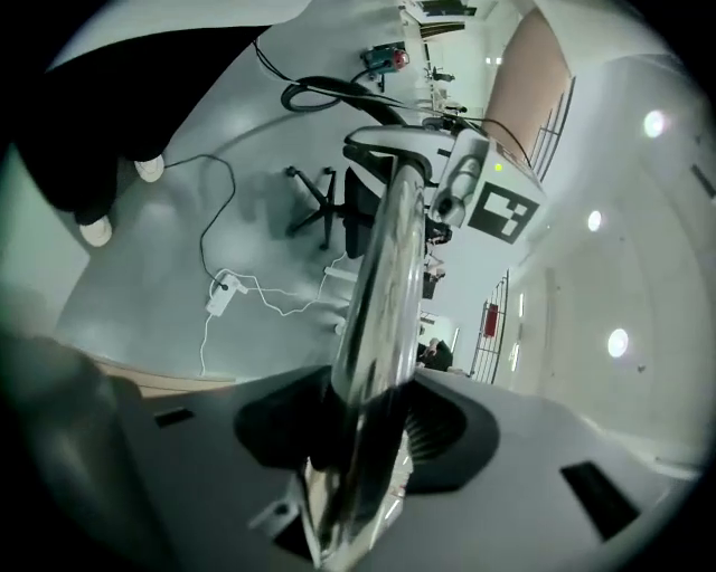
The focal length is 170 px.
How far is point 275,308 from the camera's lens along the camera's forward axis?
1156mm

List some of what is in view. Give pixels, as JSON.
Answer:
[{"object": "tube", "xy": [386, 269]}]

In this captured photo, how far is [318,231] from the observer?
1.379 meters

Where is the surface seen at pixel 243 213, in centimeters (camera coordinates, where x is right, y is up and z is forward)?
(-67.2, 39.1, 77.8)

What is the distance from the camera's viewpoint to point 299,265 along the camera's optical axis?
127.6cm

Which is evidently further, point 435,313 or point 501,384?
point 501,384

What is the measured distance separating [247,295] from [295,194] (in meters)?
0.755

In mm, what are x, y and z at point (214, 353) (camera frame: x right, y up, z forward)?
(-888, -410, 760)

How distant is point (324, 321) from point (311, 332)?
0.729 ft

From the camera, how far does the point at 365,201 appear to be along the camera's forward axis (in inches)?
34.38

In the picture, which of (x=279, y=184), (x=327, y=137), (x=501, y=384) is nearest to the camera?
(x=279, y=184)

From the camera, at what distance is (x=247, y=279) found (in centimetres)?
90.6

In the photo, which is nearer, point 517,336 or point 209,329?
point 209,329

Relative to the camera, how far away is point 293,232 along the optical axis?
3.762 feet

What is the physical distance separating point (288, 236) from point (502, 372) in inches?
391.23

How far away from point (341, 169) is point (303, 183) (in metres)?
0.525

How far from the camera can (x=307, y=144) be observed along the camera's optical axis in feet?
3.242

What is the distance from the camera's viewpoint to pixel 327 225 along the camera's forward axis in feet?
4.175
